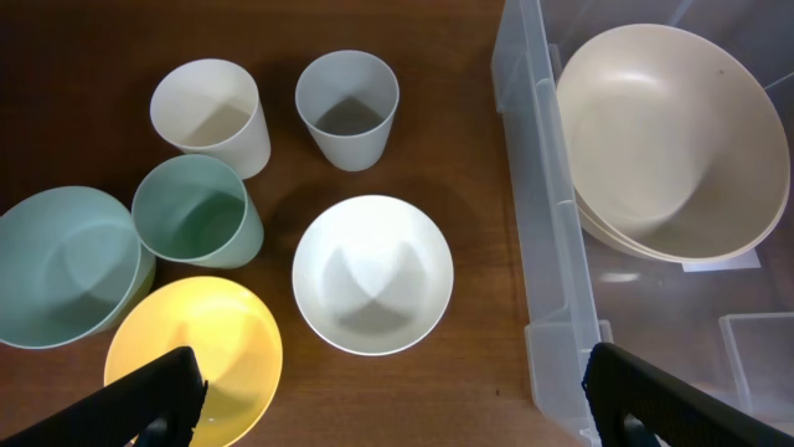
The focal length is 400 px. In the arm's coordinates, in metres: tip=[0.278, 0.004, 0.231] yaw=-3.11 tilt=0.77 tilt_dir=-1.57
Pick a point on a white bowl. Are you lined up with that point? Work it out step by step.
White bowl: pixel (374, 275)
Spot straight below the gripper: (386, 360)
Offset right in the image: about -0.012 m
Offset up in the image: about 0.069 m
Image right, in the arm's axes = (cos(yaw), sin(yaw)) = (cos(-3.11), sin(-3.11)) = (-1.000, -0.032)
Image up, in the arm's axes = (-sin(yaw), cos(yaw)) = (0.032, -1.000)
Move = offset right * image right + offset up * image up = -0.012 * (-1.000, -0.032) + 0.069 * (0.032, -1.000) = (0.014, -0.069) m
New position = tip + move = (0.278, 0.004) + (0.014, -0.069) = (0.292, -0.065) m
Length of the move = sqrt(0.014^2 + (-0.069)^2) = 0.070 m
Lined up (within 0.02 m)? 0.070 >= 0.02, so no
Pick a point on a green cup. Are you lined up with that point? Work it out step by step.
Green cup: pixel (194, 211)
Spot straight below the gripper: (386, 360)
Offset right in the image: about -0.162 m
Offset up in the image: about 0.116 m
Image right, in the arm's axes = (cos(yaw), sin(yaw)) = (cos(-3.11), sin(-3.11)) = (-1.000, -0.032)
Image up, in the arm's axes = (-sin(yaw), cos(yaw)) = (0.032, -1.000)
Move = offset right * image right + offset up * image up = -0.162 * (-1.000, -0.032) + 0.116 * (0.032, -1.000) = (0.166, -0.111) m
New position = tip + move = (0.278, 0.004) + (0.166, -0.111) = (0.444, -0.107) m
Length of the move = sqrt(0.166^2 + (-0.111)^2) = 0.200 m
Lined up (within 0.02 m)? 0.200 >= 0.02, so no
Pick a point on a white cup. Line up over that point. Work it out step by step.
White cup: pixel (205, 109)
Spot straight below the gripper: (386, 360)
Offset right in the image: about -0.158 m
Offset up in the image: about 0.200 m
Image right, in the arm's axes = (cos(yaw), sin(yaw)) = (cos(-3.11), sin(-3.11)) = (-1.000, -0.032)
Image up, in the arm's axes = (-sin(yaw), cos(yaw)) = (0.032, -1.000)
Move = offset right * image right + offset up * image up = -0.158 * (-1.000, -0.032) + 0.200 * (0.032, -1.000) = (0.164, -0.195) m
New position = tip + move = (0.278, 0.004) + (0.164, -0.195) = (0.442, -0.191) m
Length of the move = sqrt(0.164^2 + (-0.195)^2) = 0.255 m
Lined up already (within 0.02 m)? 0.255 >= 0.02, so no
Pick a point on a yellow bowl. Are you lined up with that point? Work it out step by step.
Yellow bowl: pixel (205, 314)
Spot straight below the gripper: (386, 360)
Offset right in the image: about -0.148 m
Offset up in the image: about 0.034 m
Image right, in the arm's axes = (cos(yaw), sin(yaw)) = (cos(-3.11), sin(-3.11)) = (-1.000, -0.032)
Image up, in the arm's axes = (-sin(yaw), cos(yaw)) = (0.032, -1.000)
Move = offset right * image right + offset up * image up = -0.148 * (-1.000, -0.032) + 0.034 * (0.032, -1.000) = (0.149, -0.029) m
New position = tip + move = (0.278, 0.004) + (0.149, -0.029) = (0.427, -0.025) m
Length of the move = sqrt(0.149^2 + (-0.029)^2) = 0.152 m
Lined up (within 0.02 m)? 0.152 >= 0.02, so no
